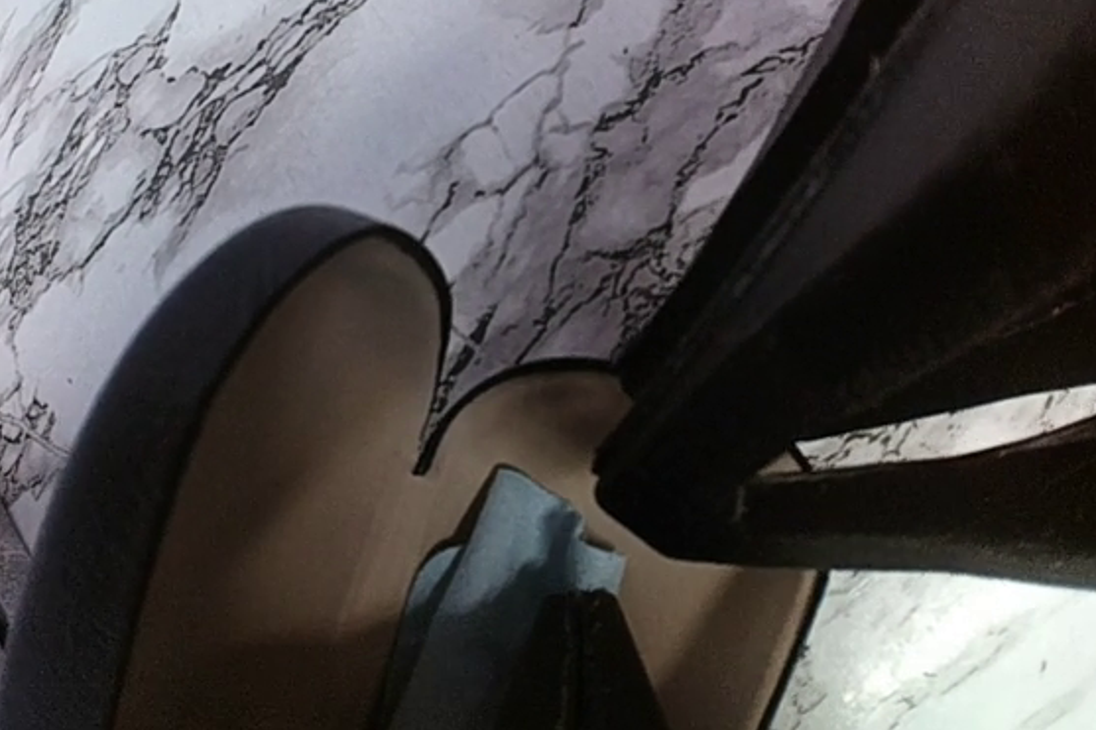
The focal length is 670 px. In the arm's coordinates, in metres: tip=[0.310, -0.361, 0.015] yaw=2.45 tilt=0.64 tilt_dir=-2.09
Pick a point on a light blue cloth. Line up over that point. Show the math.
Light blue cloth: pixel (469, 616)
Spot straight below the gripper: (586, 610)
Offset right in the image ≈ -0.014 m
Offset up in the image ≈ 0.004 m
Image right, in the arm's axes = (cos(yaw), sin(yaw)) = (cos(2.45), sin(2.45)) = (-0.770, 0.638)
Image up, in the arm's axes = (-sin(yaw), cos(yaw)) = (-0.638, -0.770)
Move = offset right · image right + offset up · image up = -0.014 · (-0.770, 0.638) + 0.004 · (-0.638, -0.770) = (0.008, -0.012) m
Target = tip + move = (0.310, -0.361) + (0.008, -0.012) = (0.318, -0.373) m
Length of the move = √(0.008² + (-0.012)²) = 0.014 m
Lined up before moving (within 0.02 m)? 0.014 < 0.02, so yes
